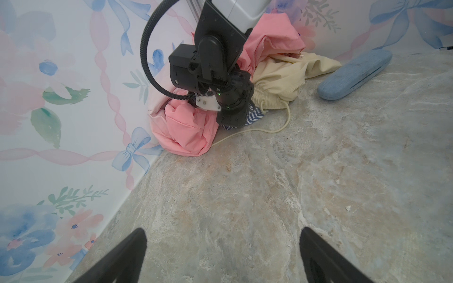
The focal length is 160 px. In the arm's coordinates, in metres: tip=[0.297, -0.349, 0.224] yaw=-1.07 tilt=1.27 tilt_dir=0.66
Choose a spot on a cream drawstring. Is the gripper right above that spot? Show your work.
Cream drawstring: at (269, 131)
Spot straight below the gripper: (286, 277)
Error right in the image ≈ 0.035 m (measured parallel to the ground, though from here the point appears left of the landing spot)
Error up in the image ≈ 0.267 m
Image right, in the arm's axes = (cos(yaw), sin(yaw)) = (cos(-1.07), sin(-1.07)) = (0.480, -0.877)
Image up, in the arm's axes = (-sin(yaw), cos(yaw)) = (0.877, 0.480)
Move = error right × image right + error up × image up = 0.035 × (0.480, -0.877) + 0.267 × (0.877, 0.480) = (0.251, 0.097) m
New position = tip + move = (0.297, -0.349) + (0.251, 0.097) = (0.548, -0.252) m
Length of the move = √(0.251² + 0.097²) = 0.269 m
Lined up (within 0.02 m)? 0.269 ≥ 0.02, so no
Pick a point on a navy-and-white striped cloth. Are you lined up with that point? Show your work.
Navy-and-white striped cloth: at (255, 115)
Spot straight below the gripper: (286, 277)
Error right in the image ≈ 0.011 m (measured parallel to the ground, though from here the point appears left of the landing spot)
Error up in the image ≈ 0.326 m
Image right, in the arm's axes = (cos(yaw), sin(yaw)) = (cos(-1.07), sin(-1.07)) = (0.480, -0.877)
Image up, in the arm's axes = (-sin(yaw), cos(yaw)) = (0.877, 0.480)
Move = error right × image right + error up × image up = 0.011 × (0.480, -0.877) + 0.326 × (0.877, 0.480) = (0.291, 0.147) m
New position = tip + move = (0.297, -0.349) + (0.291, 0.147) = (0.588, -0.202) m
Length of the move = √(0.291² + 0.147²) = 0.326 m
Lined up (within 0.02 m)? 0.326 ≥ 0.02, so no
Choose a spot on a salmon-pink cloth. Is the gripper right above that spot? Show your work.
Salmon-pink cloth: at (186, 125)
Spot straight below the gripper: (286, 277)
Error right in the image ≈ -0.132 m
Error up in the image ≈ 0.256 m
Image right, in the arm's axes = (cos(yaw), sin(yaw)) = (cos(-1.07), sin(-1.07)) = (0.480, -0.877)
Image up, in the arm's axes = (-sin(yaw), cos(yaw)) = (0.877, 0.480)
Move = error right × image right + error up × image up = -0.132 × (0.480, -0.877) + 0.256 × (0.877, 0.480) = (0.161, 0.239) m
New position = tip + move = (0.297, -0.349) + (0.161, 0.239) = (0.458, -0.110) m
Length of the move = √(0.161² + 0.239²) = 0.288 m
Lined up (within 0.02 m)? 0.288 ≥ 0.02, so no
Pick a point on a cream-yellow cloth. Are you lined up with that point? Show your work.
Cream-yellow cloth: at (282, 76)
Spot straight below the gripper: (286, 277)
Error right in the image ≈ 0.102 m (measured parallel to the ground, though from here the point appears left of the landing spot)
Error up in the image ≈ 0.348 m
Image right, in the arm's axes = (cos(yaw), sin(yaw)) = (cos(-1.07), sin(-1.07)) = (0.480, -0.877)
Image up, in the arm's axes = (-sin(yaw), cos(yaw)) = (0.877, 0.480)
Move = error right × image right + error up × image up = 0.102 × (0.480, -0.877) + 0.348 × (0.877, 0.480) = (0.354, 0.078) m
New position = tip + move = (0.297, -0.349) + (0.354, 0.078) = (0.651, -0.271) m
Length of the move = √(0.354² + 0.078²) = 0.362 m
Lined up (within 0.02 m)? 0.362 ≥ 0.02, so no
